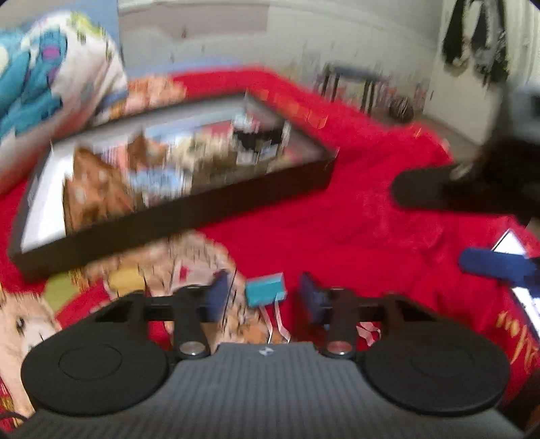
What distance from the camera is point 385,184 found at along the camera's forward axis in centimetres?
26.5

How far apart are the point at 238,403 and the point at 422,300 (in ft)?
0.585

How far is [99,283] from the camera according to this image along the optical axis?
0.159 meters

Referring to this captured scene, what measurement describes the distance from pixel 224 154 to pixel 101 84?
14.14 inches

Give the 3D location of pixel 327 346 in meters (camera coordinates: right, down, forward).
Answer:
(0.017, 0.036, 0.061)

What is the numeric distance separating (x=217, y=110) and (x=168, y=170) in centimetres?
16.8

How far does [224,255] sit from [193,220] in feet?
0.131

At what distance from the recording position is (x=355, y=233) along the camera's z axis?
21.4 cm

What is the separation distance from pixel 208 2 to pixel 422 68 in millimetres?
2151

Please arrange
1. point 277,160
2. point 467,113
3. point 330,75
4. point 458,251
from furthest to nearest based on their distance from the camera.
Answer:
point 467,113, point 330,75, point 277,160, point 458,251

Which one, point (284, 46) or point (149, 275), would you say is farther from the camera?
point (284, 46)

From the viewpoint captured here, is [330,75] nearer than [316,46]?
Yes

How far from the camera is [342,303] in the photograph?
0.086 m

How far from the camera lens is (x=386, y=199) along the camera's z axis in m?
0.244

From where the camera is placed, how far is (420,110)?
223.9cm

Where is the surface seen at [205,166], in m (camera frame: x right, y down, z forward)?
(-0.061, -0.048, 0.243)

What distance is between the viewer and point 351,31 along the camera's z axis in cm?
125.6

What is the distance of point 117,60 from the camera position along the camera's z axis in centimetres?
41.8

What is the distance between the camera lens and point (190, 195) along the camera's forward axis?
0.183m

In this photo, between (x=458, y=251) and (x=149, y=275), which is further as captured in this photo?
(x=458, y=251)

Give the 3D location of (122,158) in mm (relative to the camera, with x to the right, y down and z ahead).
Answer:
(-179, -69, 271)

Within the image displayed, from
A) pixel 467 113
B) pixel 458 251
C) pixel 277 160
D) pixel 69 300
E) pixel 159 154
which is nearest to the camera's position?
pixel 69 300

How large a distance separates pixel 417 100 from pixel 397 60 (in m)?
0.703
